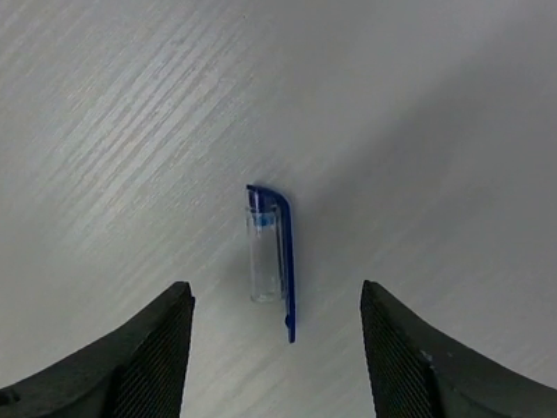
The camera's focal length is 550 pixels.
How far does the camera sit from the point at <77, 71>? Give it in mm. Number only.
164

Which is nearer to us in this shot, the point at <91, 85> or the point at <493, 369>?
point at <493, 369>

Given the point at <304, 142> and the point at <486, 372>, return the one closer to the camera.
point at <486, 372>

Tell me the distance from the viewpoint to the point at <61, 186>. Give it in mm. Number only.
170

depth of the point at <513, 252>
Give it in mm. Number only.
164

